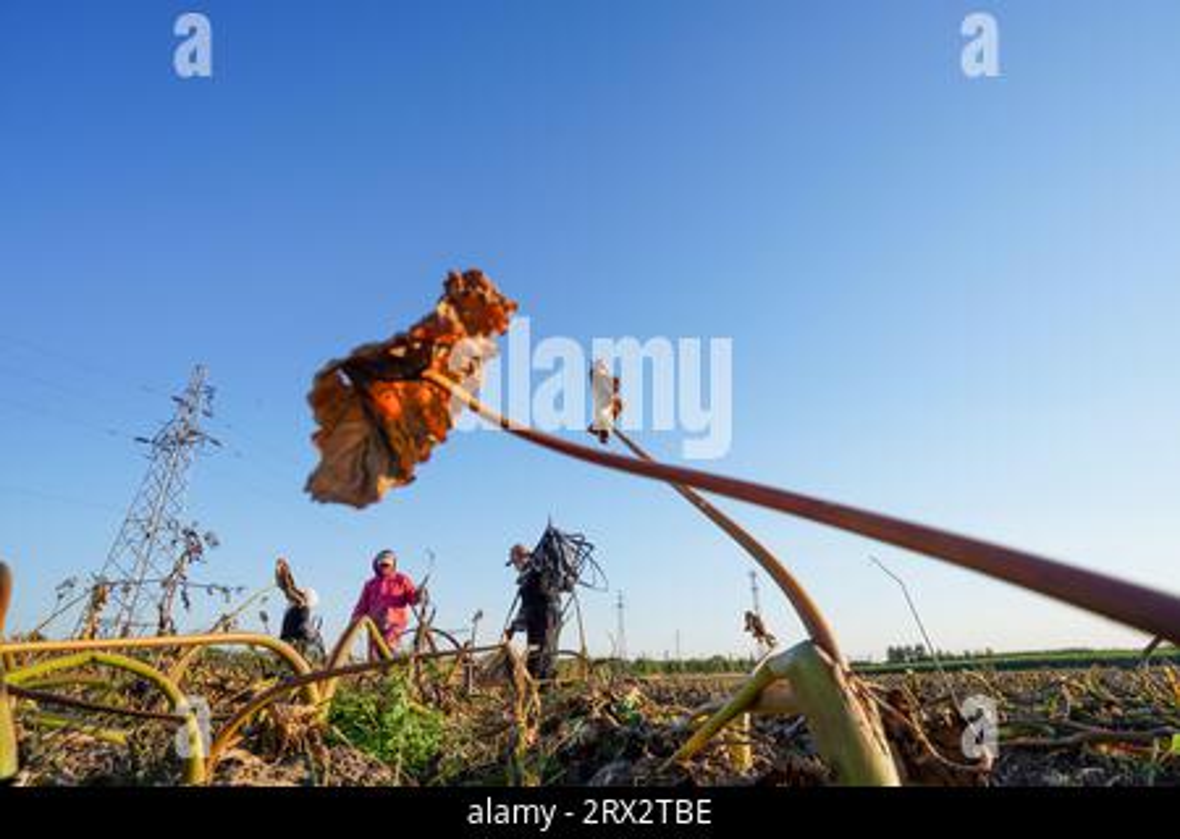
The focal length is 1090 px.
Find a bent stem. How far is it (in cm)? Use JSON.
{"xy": [761, 557], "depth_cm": 110.3}
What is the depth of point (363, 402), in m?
1.121
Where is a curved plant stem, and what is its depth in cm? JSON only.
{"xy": [305, 682], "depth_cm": 123.1}
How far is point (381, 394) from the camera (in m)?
1.118
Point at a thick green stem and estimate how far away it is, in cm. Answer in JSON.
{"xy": [837, 717], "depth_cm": 96.3}
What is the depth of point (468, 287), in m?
1.137
